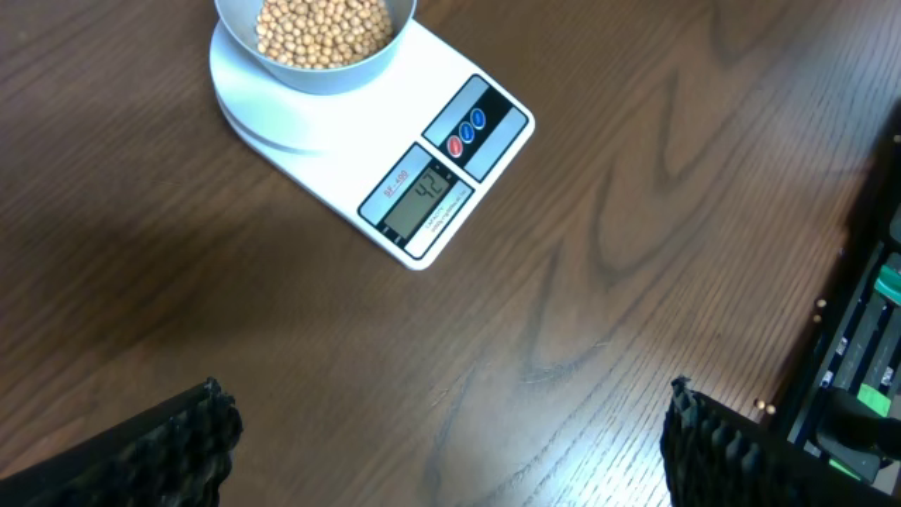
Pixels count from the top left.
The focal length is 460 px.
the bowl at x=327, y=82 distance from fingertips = 24.0 centimeters
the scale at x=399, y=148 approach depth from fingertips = 25.1 centimeters
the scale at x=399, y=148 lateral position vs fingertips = 3.8 centimeters left
